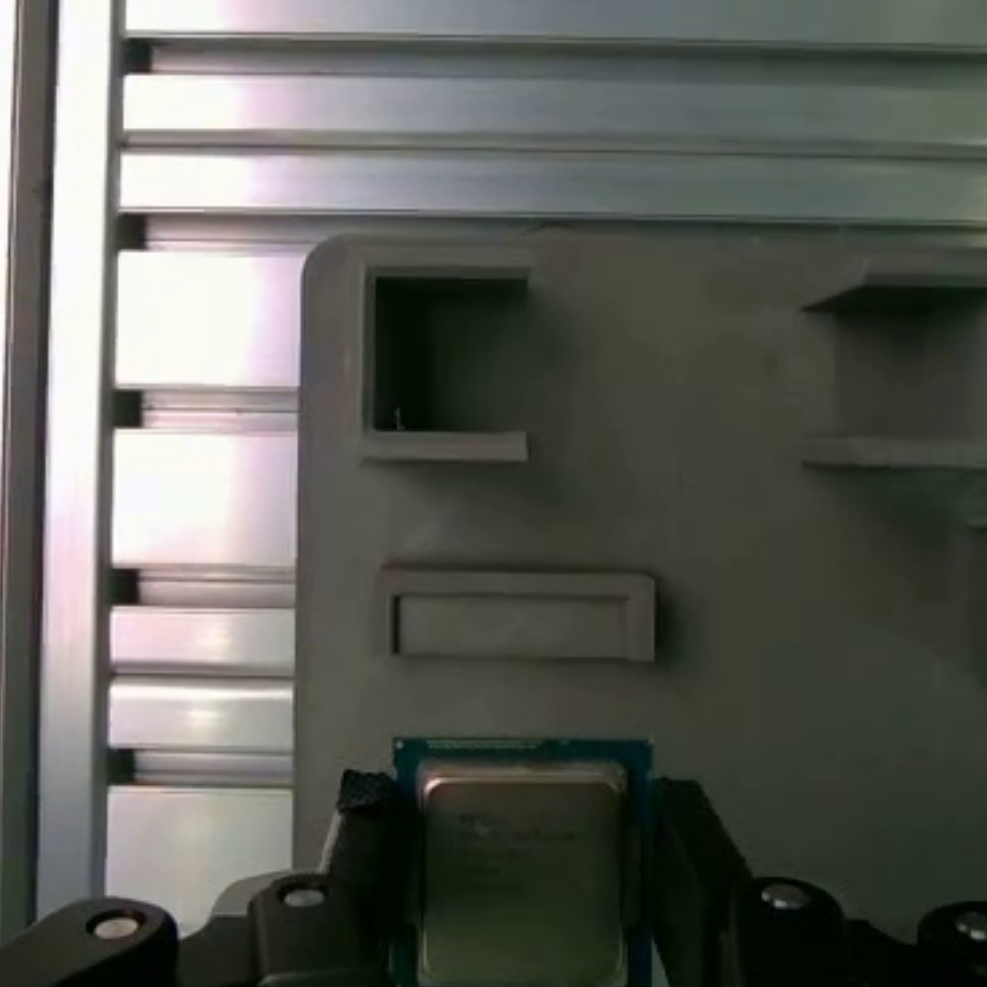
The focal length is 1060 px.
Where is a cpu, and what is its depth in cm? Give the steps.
Pixel: (521, 873)
Edges: (414, 867), (642, 867)
Span in the image = 642 - 414 = 228 px
Physical span: about 3.2 cm
Distance = focal length * physical span / span in the image = 1060 * 3.2 / 228 = 14.9 cm
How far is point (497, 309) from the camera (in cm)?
23.0
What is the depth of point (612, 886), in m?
0.146
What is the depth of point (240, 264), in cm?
23.7
